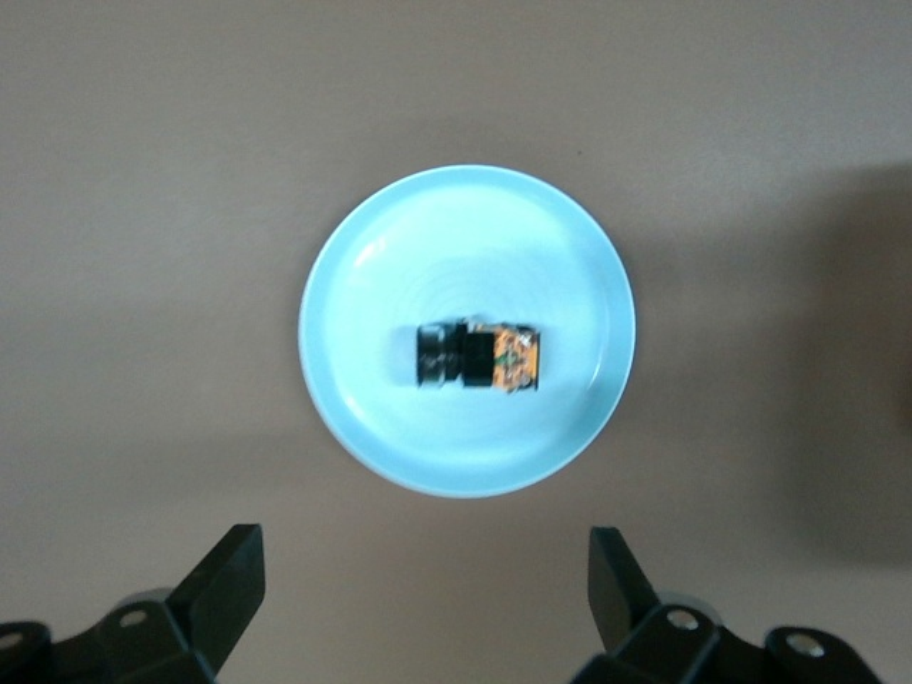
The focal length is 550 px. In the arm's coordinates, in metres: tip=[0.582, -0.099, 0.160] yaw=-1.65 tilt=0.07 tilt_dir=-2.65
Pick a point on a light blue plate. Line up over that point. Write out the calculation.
Light blue plate: at (384, 255)
Going straight down, the gripper lands at: (433, 412)
Offset right in the image ≈ -0.025 m
Offset up in the image ≈ 0.092 m
Image right, in the arm's axes = (cos(yaw), sin(yaw)) = (cos(-1.65), sin(-1.65)) = (-0.079, -0.997)
Image up, in the arm's axes = (-sin(yaw), cos(yaw)) = (0.997, -0.079)
Move = offset right · image right + offset up · image up = -0.025 · (-0.079, -0.997) + 0.092 · (0.997, -0.079) = (0.094, 0.018) m
New position = tip + move = (0.582, -0.099) + (0.094, 0.018) = (0.676, -0.081) m
Distance to move = √(0.094² + 0.018²) = 0.096 m
Lined up already (within 0.02 m)? 0.096 ≥ 0.02, so no
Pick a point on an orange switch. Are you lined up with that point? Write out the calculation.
Orange switch: at (480, 358)
Going straight down, the gripper lands at: (433, 412)
Offset right in the image ≈ 0.026 m
Offset up in the image ≈ 0.037 m
Image right, in the arm's axes = (cos(yaw), sin(yaw)) = (cos(-1.65), sin(-1.65)) = (-0.079, -0.997)
Image up, in the arm's axes = (-sin(yaw), cos(yaw)) = (0.997, -0.079)
Move = offset right · image right + offset up · image up = 0.026 · (-0.079, -0.997) + 0.037 · (0.997, -0.079) = (0.035, -0.029) m
New position = tip + move = (0.582, -0.099) + (0.035, -0.029) = (0.617, -0.128) m
Distance to move = √(0.035² + (-0.029)²) = 0.045 m
Lined up (within 0.02 m)? 0.045 ≥ 0.02, so no
